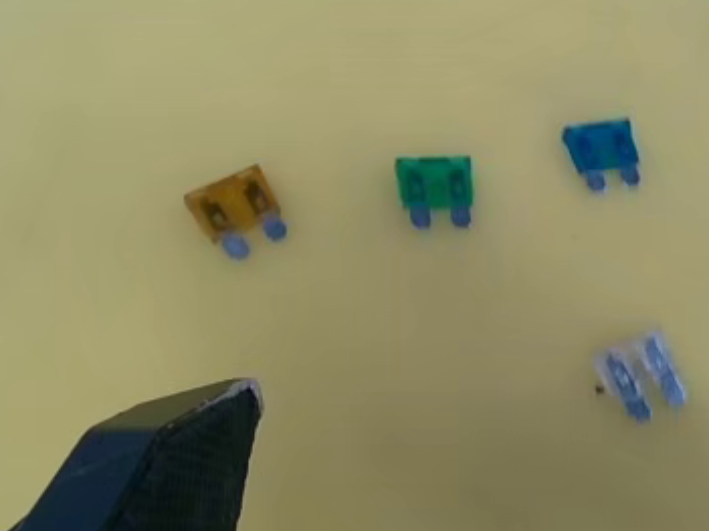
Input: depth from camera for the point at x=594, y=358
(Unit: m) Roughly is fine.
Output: I'd say 0.18 metres.
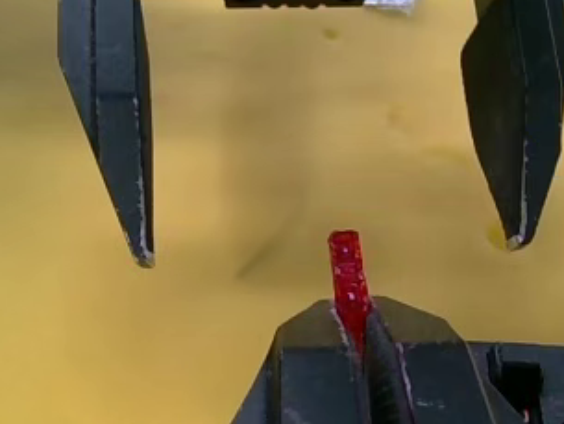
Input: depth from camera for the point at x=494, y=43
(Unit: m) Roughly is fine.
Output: I'd say 0.16 metres.
